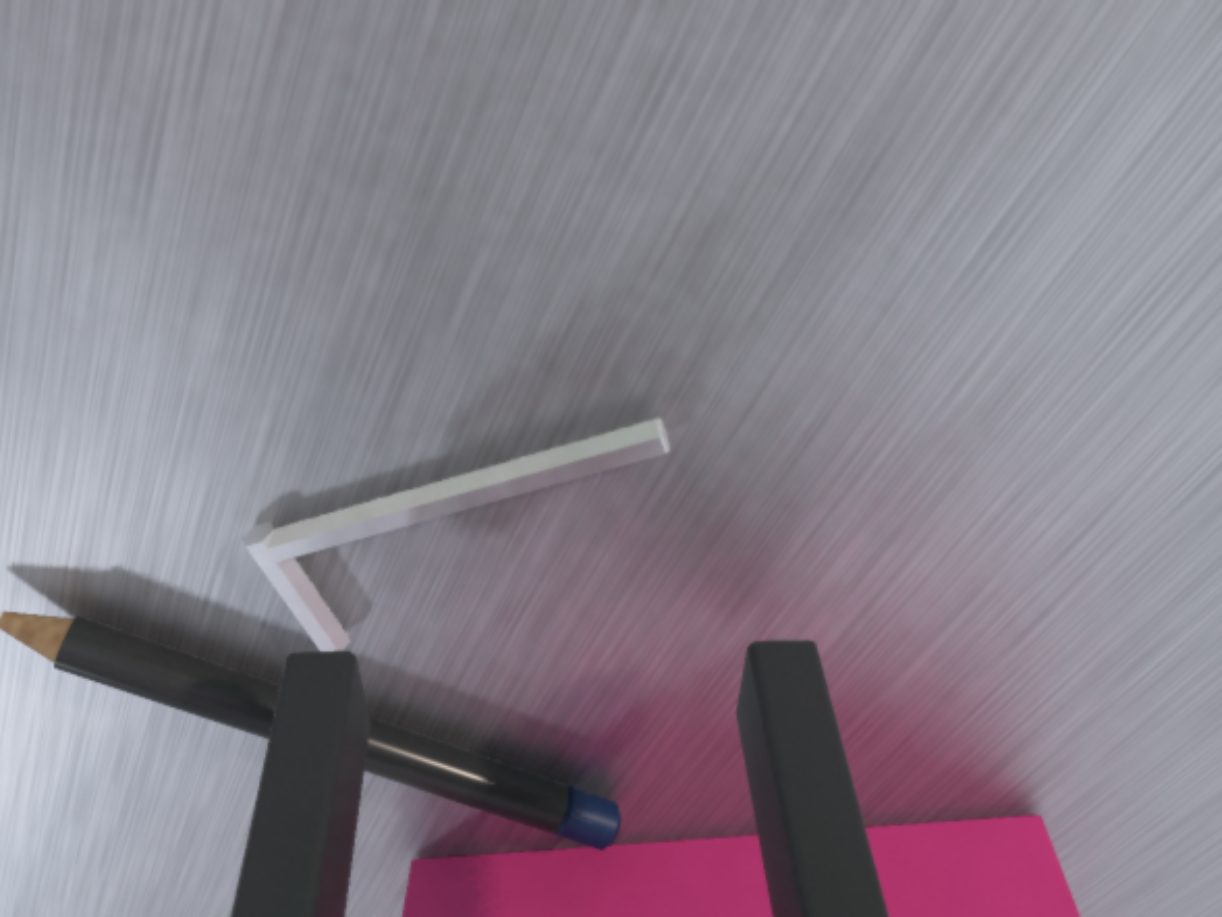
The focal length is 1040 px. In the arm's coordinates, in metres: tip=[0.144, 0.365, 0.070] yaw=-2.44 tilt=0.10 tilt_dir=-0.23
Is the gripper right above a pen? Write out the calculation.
Pen: pixel (254, 714)
Spot straight below the gripper: (556, 601)
Gap right in the image: about -0.044 m
Gap up in the image: about -0.016 m
Image right, in the arm's axes = (cos(yaw), sin(yaw)) = (cos(-2.44), sin(-2.44)) = (-0.764, -0.645)
Image up, in the arm's axes = (-sin(yaw), cos(yaw)) = (0.645, -0.764)
Move = gap right * image right + gap up * image up = -0.044 * (-0.764, -0.645) + (-0.016) * (0.645, -0.764) = (0.023, 0.041) m
Target = tip + move = (0.144, 0.365) + (0.023, 0.041) = (0.167, 0.406) m
Length of the move = sqrt(0.023^2 + 0.041^2) = 0.047 m
Lined up (within 0.02 m)? 0.047 >= 0.02, so no
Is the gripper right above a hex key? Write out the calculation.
Hex key: pixel (426, 507)
Spot straight below the gripper: (556, 601)
Gap right in the image: about -0.016 m
Gap up in the image: about 0.020 m
Image right, in the arm's axes = (cos(yaw), sin(yaw)) = (cos(-2.44), sin(-2.44)) = (-0.764, -0.645)
Image up, in the arm's axes = (-sin(yaw), cos(yaw)) = (0.645, -0.764)
Move = gap right * image right + gap up * image up = -0.016 * (-0.764, -0.645) + 0.020 * (0.645, -0.764) = (0.025, -0.005) m
Target = tip + move = (0.144, 0.365) + (0.025, -0.005) = (0.169, 0.360) m
Length of the move = sqrt(0.025^2 + (-0.005)^2) = 0.025 m
Lined up (within 0.02 m)? 0.025 >= 0.02, so no
